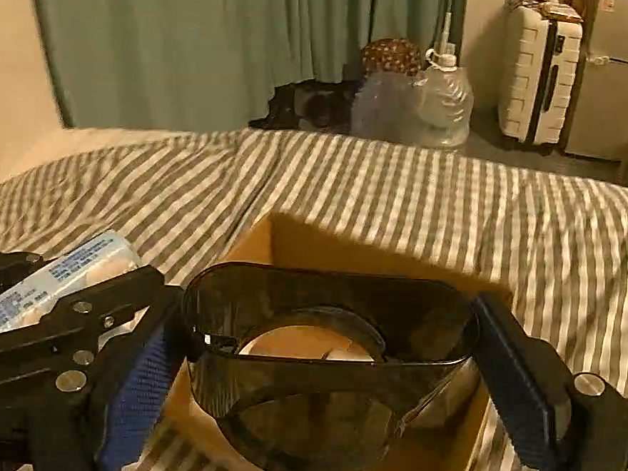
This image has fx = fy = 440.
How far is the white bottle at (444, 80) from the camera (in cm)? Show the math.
True size ~ 21.7 cm
Edge pixels: (415, 79), (469, 81)
Apparent size = sqrt((469 - 415)**2 + (81 - 79)**2) = 54 px
Distance = focal length * true size / apparent size = 440 * 21.7 / 54 = 176.8 cm
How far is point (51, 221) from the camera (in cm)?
45.2
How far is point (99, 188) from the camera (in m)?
0.514
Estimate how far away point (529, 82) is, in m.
1.630
